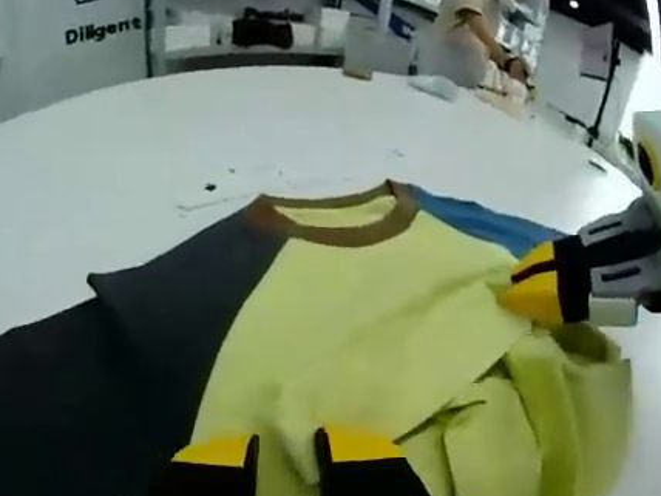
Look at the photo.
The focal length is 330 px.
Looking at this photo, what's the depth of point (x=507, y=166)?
46.8 cm from the camera.
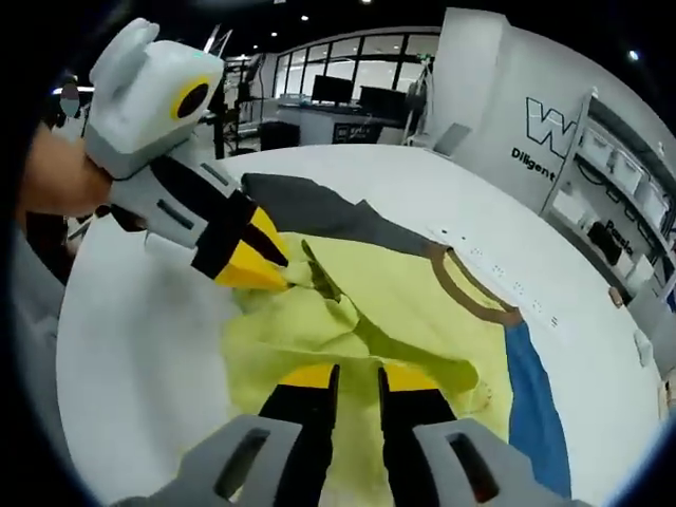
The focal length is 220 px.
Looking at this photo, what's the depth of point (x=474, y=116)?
157.2 cm from the camera.
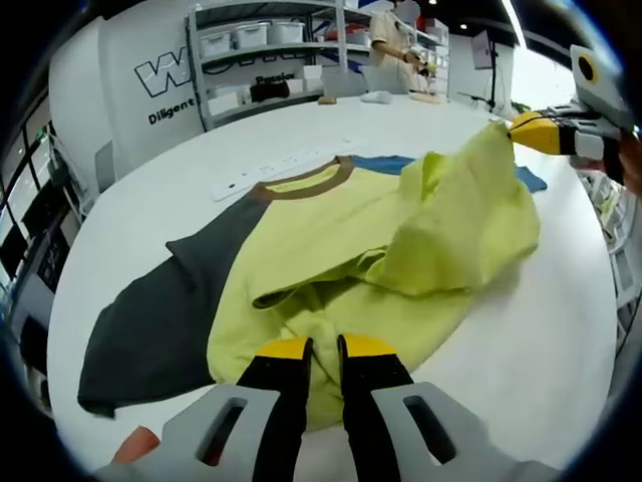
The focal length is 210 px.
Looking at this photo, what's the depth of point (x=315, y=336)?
12.2 cm from the camera.
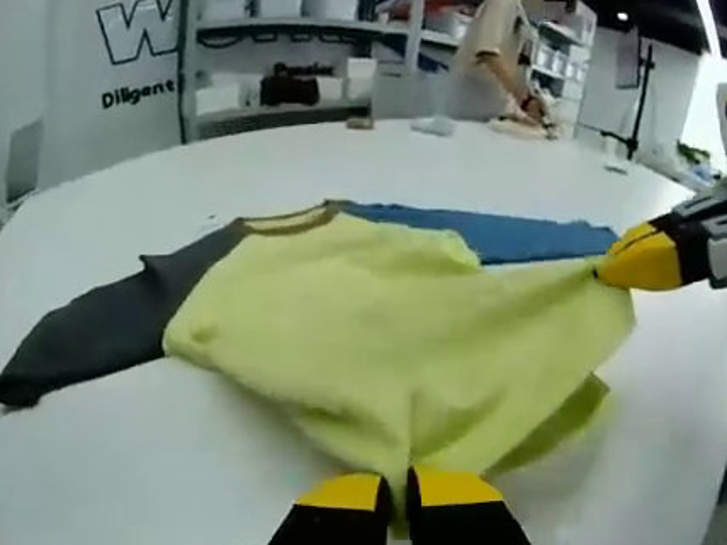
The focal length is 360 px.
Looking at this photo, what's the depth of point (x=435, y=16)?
242.9 cm from the camera.
